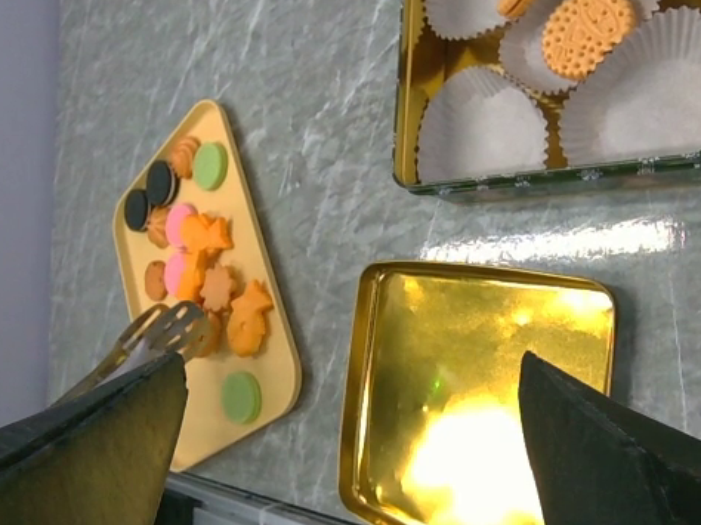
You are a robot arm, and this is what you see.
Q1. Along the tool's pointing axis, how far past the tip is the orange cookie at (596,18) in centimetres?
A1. 21.9

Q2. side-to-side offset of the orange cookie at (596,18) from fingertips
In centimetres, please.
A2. 12.0 to the right

